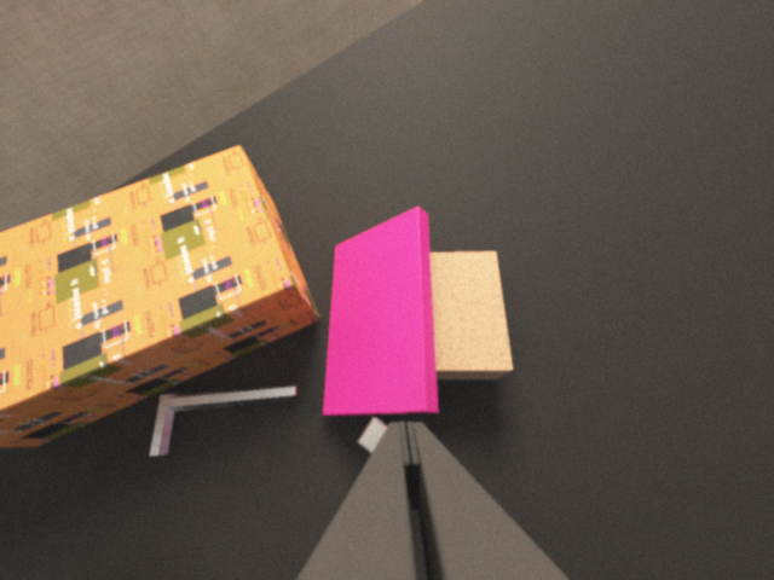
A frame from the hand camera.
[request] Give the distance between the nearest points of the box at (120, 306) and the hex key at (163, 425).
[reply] Approximately 0.5 centimeters
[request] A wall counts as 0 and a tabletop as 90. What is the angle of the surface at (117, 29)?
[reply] Approximately 0 degrees
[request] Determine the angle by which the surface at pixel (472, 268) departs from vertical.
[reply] Approximately 90 degrees
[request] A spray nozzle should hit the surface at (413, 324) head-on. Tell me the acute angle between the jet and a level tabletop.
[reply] Approximately 53 degrees
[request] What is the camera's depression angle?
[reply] Approximately 67 degrees
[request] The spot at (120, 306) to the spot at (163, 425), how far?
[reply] Approximately 7.4 centimeters
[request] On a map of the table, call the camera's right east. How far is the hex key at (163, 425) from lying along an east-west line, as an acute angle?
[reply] Approximately 5 degrees
